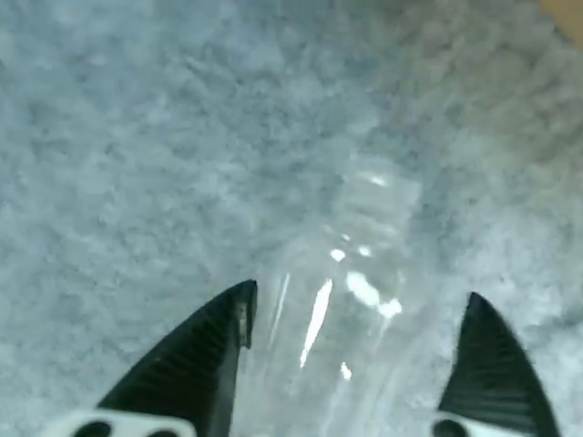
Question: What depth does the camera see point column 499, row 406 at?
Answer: 80 mm

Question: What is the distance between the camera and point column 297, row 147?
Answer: 109 mm

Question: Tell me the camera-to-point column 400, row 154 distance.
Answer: 110 mm

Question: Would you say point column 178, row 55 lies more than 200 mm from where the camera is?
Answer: nope

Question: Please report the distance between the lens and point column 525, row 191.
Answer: 113 mm

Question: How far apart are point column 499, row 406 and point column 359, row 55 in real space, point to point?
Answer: 83 mm

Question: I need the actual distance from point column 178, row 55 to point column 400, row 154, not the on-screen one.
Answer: 62 mm

